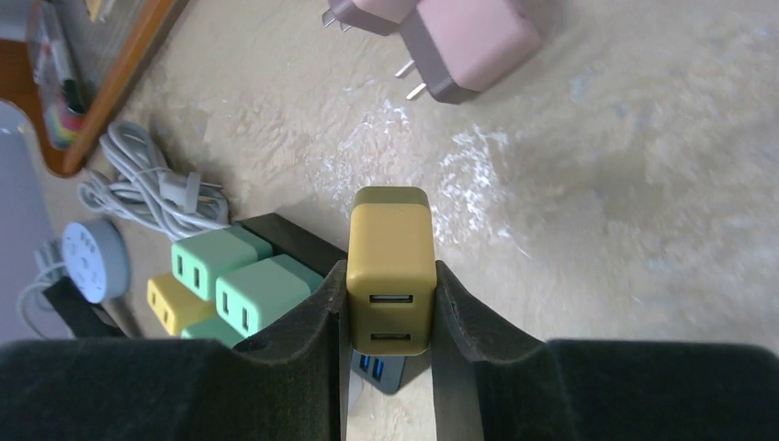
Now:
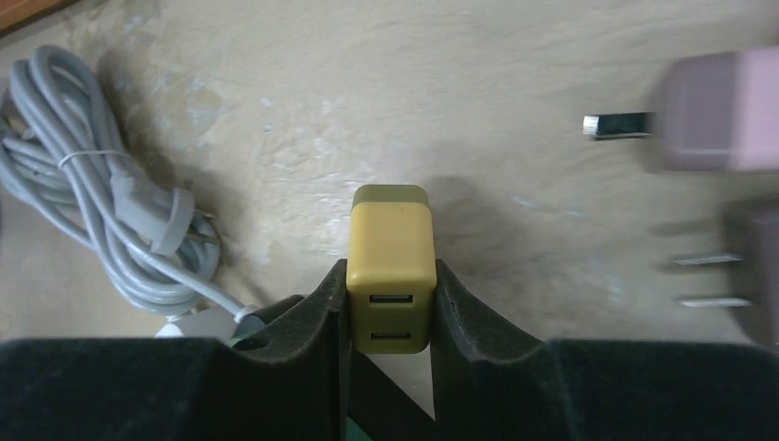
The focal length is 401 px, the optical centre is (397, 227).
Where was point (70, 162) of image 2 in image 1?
[137, 179]
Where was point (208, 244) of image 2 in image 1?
[220, 203]
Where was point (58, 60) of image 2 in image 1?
[124, 128]
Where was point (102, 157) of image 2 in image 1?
[154, 172]
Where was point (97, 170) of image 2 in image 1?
[151, 179]
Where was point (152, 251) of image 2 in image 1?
[185, 212]
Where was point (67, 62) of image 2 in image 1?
[130, 128]
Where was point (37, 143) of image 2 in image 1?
[126, 181]
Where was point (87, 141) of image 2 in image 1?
[146, 167]
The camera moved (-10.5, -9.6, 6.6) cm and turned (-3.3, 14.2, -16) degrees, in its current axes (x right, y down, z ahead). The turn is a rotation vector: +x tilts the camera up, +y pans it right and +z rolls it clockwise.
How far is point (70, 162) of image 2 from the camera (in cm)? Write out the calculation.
In image 1: (137, 179)
Lens distortion: small
Without the rotation = (137, 179) rotated by (3.3, -14.2, 16) degrees = (-4, 39)
Shift in y = 39 - 162 = -123 px
Pixels from centre = 39 - 227 = -188 px
Depth = (focal length * move down - pixels from centre * move ahead) / shift = (401 * (-9.6) - (-188) * 6.6) / (-123) = (-3849.6 - (-1240.8)) / (-123) = -2608.8 / (-123) = 21.2 cm
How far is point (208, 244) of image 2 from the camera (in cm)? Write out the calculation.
In image 1: (220, 203)
Lens distortion: small
Without the rotation = (220, 203) rotated by (3.3, -14.2, 16) degrees = (103, 103)
Shift in y = 103 - 244 = -141 px
Pixels from centre = 103 - 227 = -124 px
Depth = (focal length * move down - pixels from centre * move ahead) / shift = (401 * (-9.6) - (-124) * 6.6) / (-141) = (-3849.6 - (-818.4)) / (-141) = -3031.2 / (-141) = 21.5 cm
